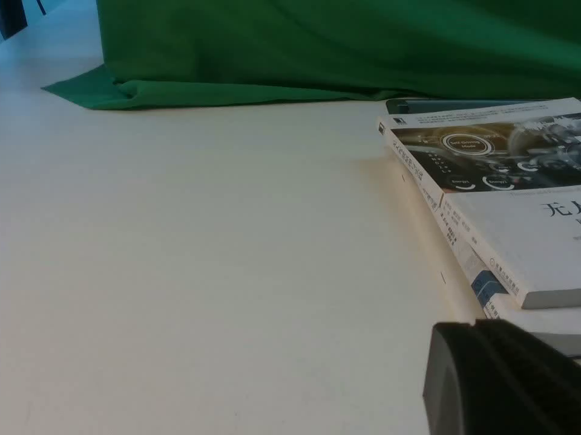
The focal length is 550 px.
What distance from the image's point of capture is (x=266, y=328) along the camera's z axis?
0.898ft

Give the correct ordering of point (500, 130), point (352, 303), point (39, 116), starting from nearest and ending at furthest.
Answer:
point (352, 303) < point (500, 130) < point (39, 116)

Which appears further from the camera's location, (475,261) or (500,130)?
(500,130)

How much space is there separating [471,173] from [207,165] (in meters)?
0.195

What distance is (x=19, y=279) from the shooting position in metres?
0.303

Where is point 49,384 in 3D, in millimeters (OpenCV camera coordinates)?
(-108, 75, 241)

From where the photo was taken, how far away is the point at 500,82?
1.792 ft

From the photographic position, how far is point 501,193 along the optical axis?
1.032 ft

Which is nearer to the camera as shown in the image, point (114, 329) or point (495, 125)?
point (114, 329)

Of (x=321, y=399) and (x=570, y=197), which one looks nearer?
(x=321, y=399)

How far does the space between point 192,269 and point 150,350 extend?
0.065 metres

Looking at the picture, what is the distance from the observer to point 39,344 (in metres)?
0.262

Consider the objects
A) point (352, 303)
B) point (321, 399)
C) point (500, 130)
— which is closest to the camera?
point (321, 399)

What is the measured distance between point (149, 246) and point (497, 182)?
210mm

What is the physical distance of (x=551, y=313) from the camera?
24.7cm

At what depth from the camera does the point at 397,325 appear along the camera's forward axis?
277mm

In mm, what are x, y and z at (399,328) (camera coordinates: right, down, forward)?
(54, 56, 275)

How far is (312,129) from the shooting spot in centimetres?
48.1

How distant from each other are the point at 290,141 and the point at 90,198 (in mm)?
170

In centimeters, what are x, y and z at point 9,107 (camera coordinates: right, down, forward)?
(-26.9, -10.6, 51.6)

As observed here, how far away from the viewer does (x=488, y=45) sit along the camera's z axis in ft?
1.706

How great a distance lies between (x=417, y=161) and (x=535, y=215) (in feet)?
0.270

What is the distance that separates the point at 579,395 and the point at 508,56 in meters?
0.496
